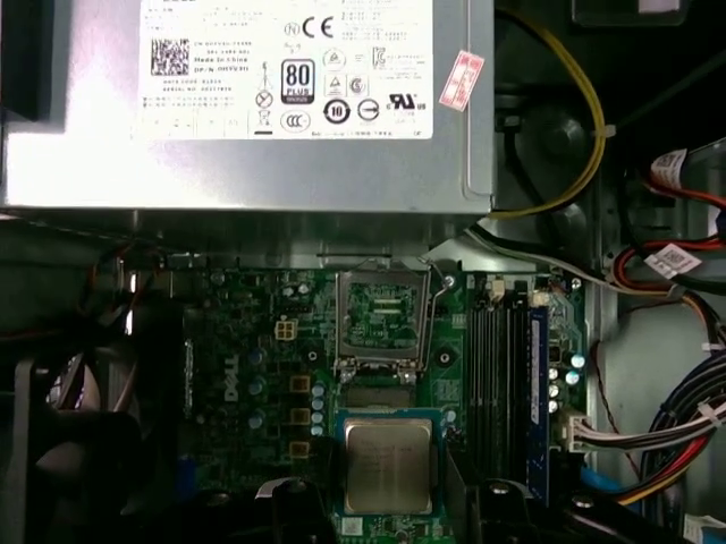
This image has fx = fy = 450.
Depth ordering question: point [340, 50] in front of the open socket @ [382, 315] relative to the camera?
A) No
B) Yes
B
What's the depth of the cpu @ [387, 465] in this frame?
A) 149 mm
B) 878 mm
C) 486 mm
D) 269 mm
A
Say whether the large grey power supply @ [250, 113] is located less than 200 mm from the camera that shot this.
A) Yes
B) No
A
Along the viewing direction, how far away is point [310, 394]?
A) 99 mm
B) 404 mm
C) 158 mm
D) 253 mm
D
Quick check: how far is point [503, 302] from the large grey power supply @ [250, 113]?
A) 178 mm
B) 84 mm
A
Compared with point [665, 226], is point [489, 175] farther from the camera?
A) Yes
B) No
B
